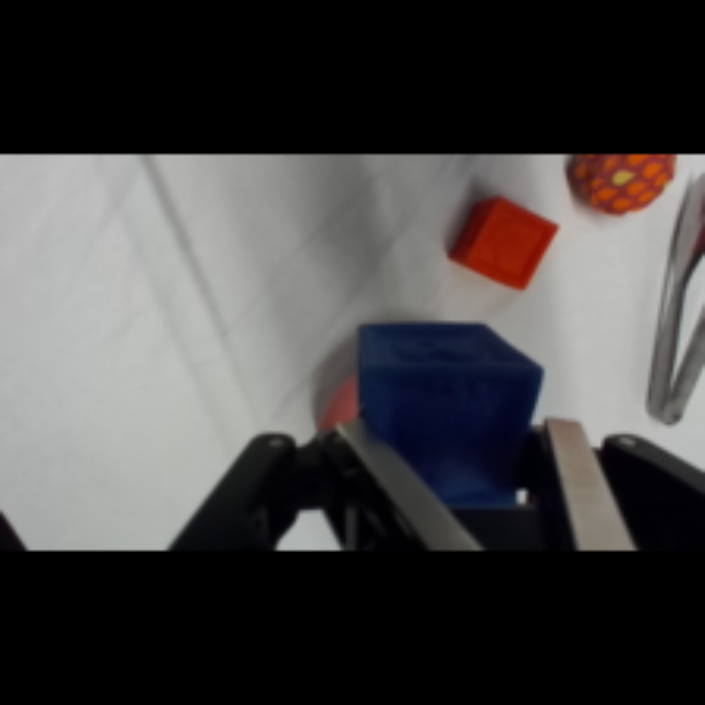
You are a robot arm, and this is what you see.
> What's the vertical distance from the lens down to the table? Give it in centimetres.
It's 36.0cm up.
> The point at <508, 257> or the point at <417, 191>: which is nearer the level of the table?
The point at <417, 191> is lower.
